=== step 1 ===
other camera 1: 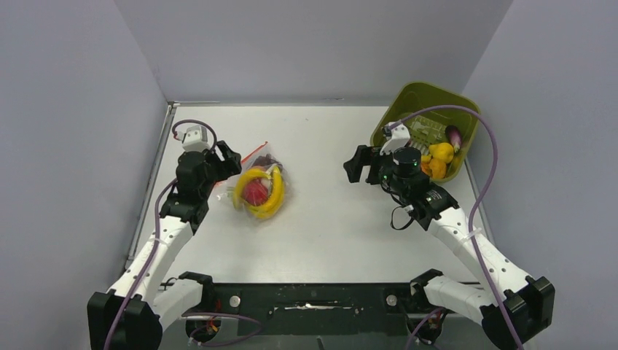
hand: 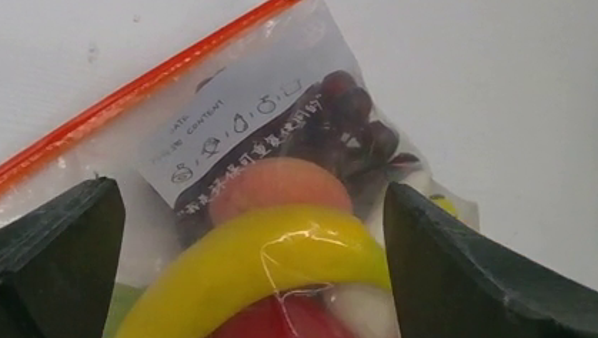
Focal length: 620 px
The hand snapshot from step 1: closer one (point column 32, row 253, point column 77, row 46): point column 32, row 253
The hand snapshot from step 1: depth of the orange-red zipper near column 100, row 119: 341mm
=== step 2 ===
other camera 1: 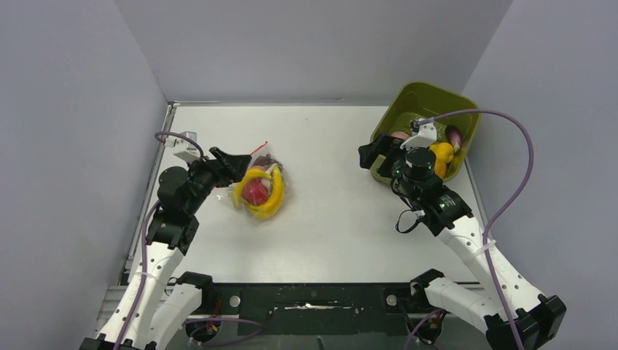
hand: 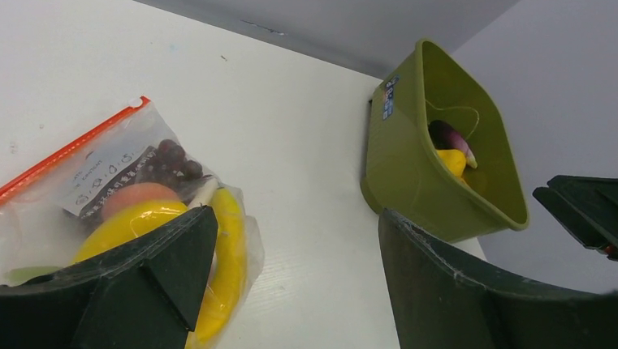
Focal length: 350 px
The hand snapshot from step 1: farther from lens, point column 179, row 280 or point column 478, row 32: point column 478, row 32
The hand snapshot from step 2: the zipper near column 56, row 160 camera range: 356mm
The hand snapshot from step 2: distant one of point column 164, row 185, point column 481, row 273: point column 164, row 185
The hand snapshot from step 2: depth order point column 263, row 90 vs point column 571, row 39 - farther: point column 571, row 39
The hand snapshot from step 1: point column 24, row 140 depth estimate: 324mm
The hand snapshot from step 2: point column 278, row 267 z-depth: 463mm
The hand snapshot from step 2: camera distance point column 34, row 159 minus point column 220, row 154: -142mm
